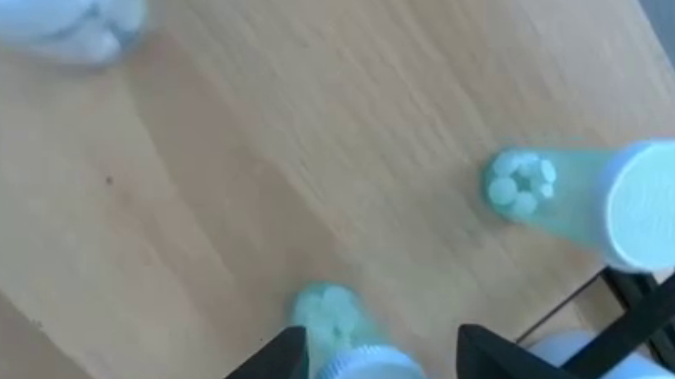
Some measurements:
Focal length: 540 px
Input: Loading items starting from the right side of the image, is the white cap at <657, 196> loaded after or before the white bottle at <55, 2>?
Output: before
Input: Suppose the robot spins its wrist half a turn around the camera's viewing axis. Would the white cap at <657, 196> then appear right or left of the white bottle at <55, 2>?
Output: left
Input: Turn the image upside down: which of the white cap at <657, 196> or the white bottle at <55, 2> would now appear lower?
Output: the white bottle
Input: Does a band rising from the image's bottom edge touch the white bottle at <55, 2> before it touches the white cap at <657, 196>?
Output: no
